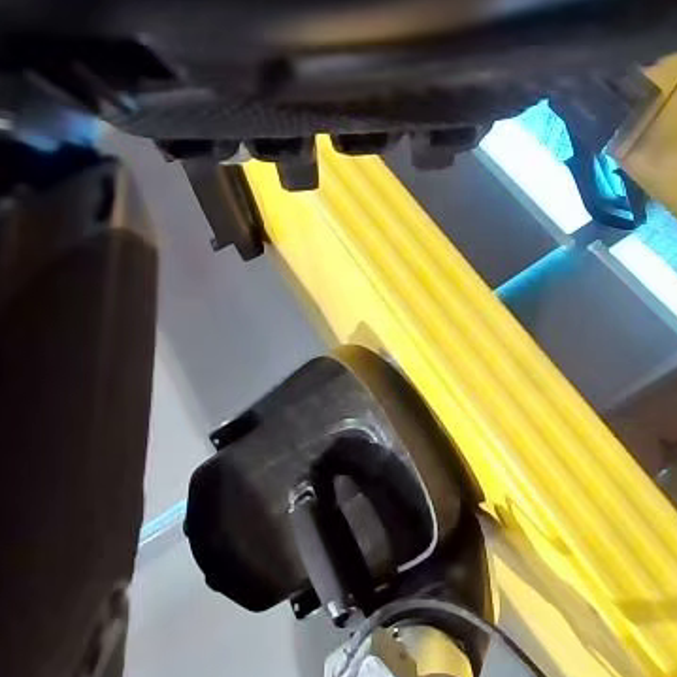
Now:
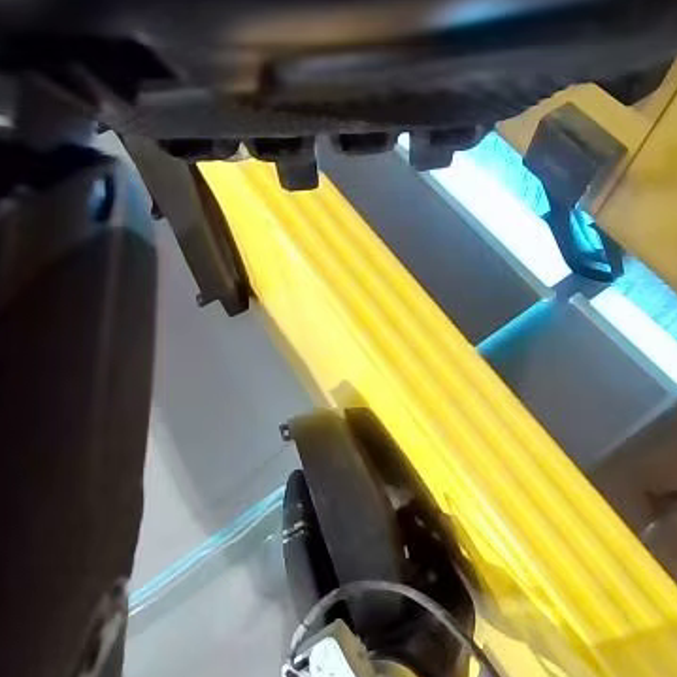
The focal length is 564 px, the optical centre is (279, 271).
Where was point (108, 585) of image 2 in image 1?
on the gripper
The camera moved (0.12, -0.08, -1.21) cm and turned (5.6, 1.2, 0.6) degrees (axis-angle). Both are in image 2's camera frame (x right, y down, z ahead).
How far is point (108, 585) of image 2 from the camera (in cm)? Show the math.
Match in image 1: it moves with the camera, so can't triangulate
Depth: about 7.4 cm
